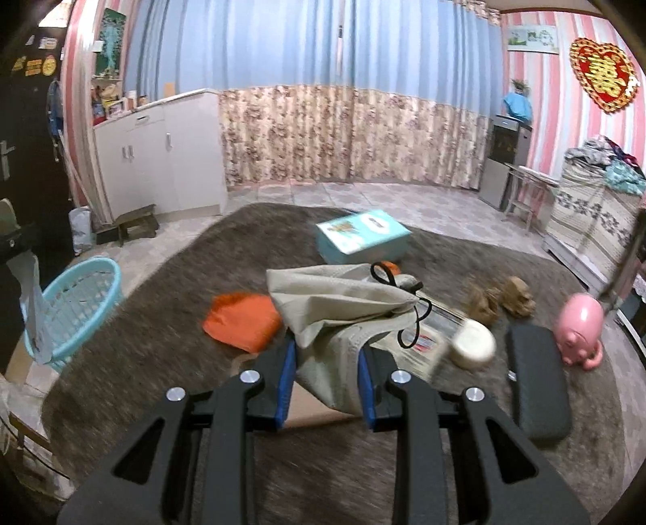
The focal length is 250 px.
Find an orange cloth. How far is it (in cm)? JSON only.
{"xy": [242, 321], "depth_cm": 24.0}
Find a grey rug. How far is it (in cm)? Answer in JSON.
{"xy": [162, 335], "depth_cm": 23.1}
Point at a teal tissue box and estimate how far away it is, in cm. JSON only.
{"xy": [361, 236], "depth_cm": 32.0}
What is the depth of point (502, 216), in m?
2.01
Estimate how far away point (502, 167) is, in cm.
196.1
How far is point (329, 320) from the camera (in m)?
0.11
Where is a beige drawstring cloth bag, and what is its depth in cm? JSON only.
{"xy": [347, 307], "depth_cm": 11.2}
